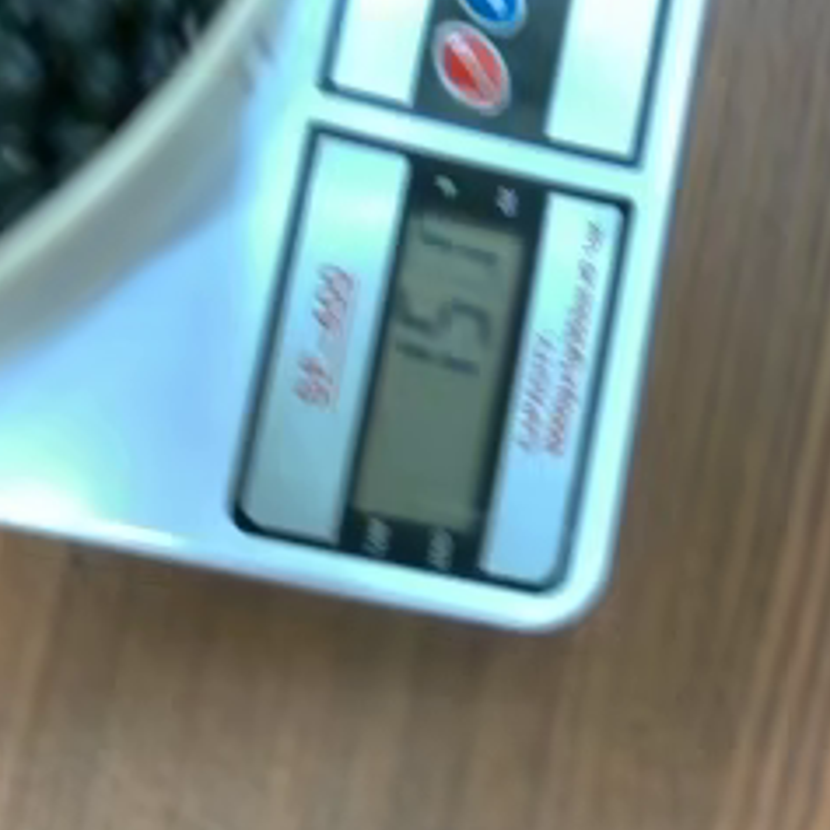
Query: what length is the display @ (453, 313)
Give it in m.
Result: Approx. 0.050 m
Query: What would you say the width of the display @ (453, 313) is? Give it in m.
Result: Approx. 0.021 m
Query: If you stretched a string from the display @ (453, 313) straight to the scale @ (320, 415), how long would it be? Give it in m.
Result: Approx. 0.028 m
